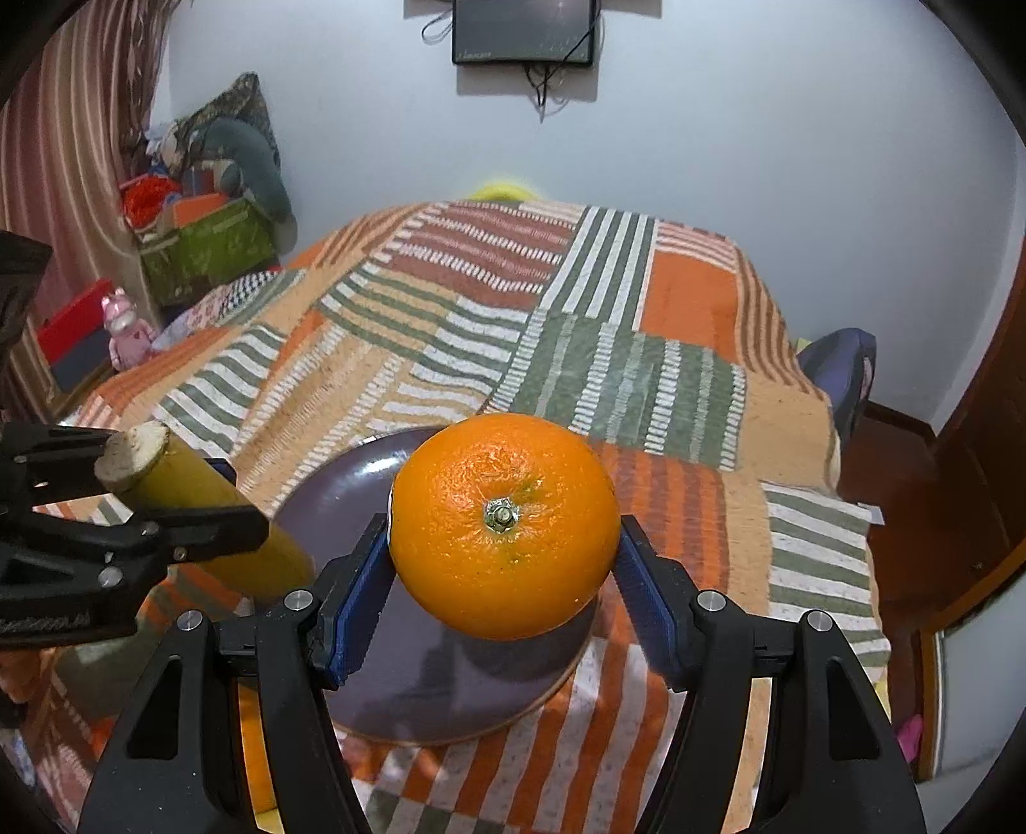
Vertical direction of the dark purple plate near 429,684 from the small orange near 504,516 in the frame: down
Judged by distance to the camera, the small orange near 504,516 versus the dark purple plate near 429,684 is closer.
